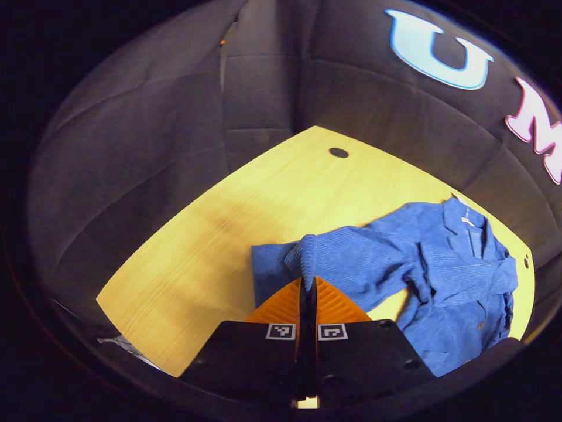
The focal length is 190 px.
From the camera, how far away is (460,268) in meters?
0.191

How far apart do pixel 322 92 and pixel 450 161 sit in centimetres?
47.6

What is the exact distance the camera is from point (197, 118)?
21.66 inches

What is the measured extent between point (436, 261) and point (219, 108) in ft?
2.693

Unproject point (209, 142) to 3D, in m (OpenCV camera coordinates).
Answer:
(-0.290, -0.305, 0.658)

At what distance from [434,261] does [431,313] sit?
0.097m

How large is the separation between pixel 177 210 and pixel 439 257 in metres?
0.831

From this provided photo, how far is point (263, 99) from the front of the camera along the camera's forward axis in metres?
0.562

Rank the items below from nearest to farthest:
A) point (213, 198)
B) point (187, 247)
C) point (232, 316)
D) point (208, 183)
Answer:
point (232, 316) < point (187, 247) < point (213, 198) < point (208, 183)

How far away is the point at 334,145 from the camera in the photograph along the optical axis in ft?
1.682

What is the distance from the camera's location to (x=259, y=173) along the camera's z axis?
383mm

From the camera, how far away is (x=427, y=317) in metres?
0.154

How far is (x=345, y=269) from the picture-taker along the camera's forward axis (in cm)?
22.9

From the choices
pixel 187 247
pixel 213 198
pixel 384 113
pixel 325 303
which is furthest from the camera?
pixel 384 113

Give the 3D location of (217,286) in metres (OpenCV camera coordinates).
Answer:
(-0.084, 0.107, 0.212)

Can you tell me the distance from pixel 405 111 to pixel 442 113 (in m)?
0.115

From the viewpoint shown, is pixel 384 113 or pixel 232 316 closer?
pixel 232 316

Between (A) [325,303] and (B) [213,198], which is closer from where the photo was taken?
(A) [325,303]

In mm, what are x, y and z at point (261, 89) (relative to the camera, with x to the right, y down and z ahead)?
(-85, -479, 529)

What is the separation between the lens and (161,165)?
0.535 metres

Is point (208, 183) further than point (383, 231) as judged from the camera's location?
Yes

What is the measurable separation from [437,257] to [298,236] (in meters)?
0.232

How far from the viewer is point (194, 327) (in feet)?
0.548
